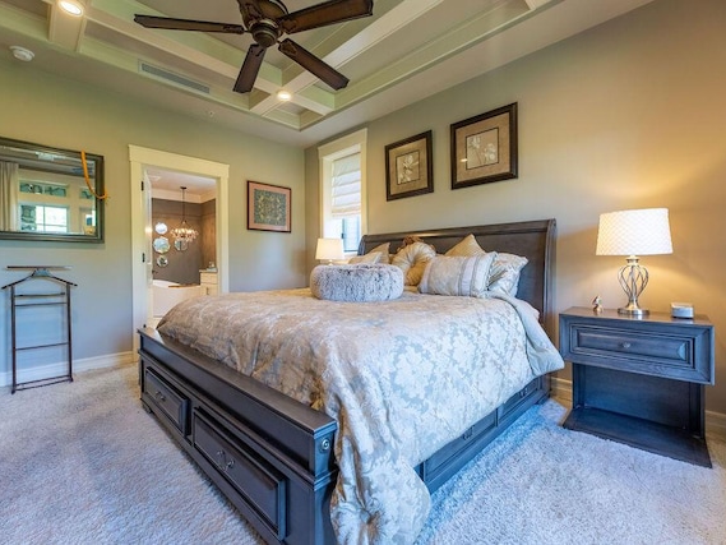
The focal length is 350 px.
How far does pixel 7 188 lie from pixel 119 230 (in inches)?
34.0

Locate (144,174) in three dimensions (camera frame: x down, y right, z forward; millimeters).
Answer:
(-1079, -2400, 3792)

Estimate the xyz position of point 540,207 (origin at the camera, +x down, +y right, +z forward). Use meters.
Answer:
(-0.54, 1.48, 2.89)

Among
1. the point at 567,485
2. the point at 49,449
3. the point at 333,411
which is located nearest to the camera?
the point at 333,411

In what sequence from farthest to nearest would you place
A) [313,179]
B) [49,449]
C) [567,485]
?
[313,179], [49,449], [567,485]

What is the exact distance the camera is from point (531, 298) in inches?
110

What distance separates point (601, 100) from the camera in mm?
2574

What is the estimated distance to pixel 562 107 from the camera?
9.07 feet

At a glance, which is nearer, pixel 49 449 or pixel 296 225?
pixel 49 449

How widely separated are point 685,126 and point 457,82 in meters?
1.85

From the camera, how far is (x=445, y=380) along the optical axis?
147 cm

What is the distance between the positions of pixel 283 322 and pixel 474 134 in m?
2.67

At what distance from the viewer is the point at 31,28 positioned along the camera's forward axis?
264cm

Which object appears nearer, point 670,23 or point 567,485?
point 567,485

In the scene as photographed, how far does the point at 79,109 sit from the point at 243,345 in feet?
10.9

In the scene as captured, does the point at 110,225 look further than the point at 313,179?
No

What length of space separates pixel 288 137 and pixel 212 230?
15.1 ft

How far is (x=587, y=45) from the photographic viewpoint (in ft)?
8.63

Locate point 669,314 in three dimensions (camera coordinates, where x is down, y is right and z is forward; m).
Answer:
(0.27, 1.94, 2.19)

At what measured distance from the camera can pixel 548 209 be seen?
2847 mm

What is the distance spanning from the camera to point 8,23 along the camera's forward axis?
8.38ft

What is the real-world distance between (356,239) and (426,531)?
3.72 metres

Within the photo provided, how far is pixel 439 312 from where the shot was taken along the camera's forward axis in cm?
178
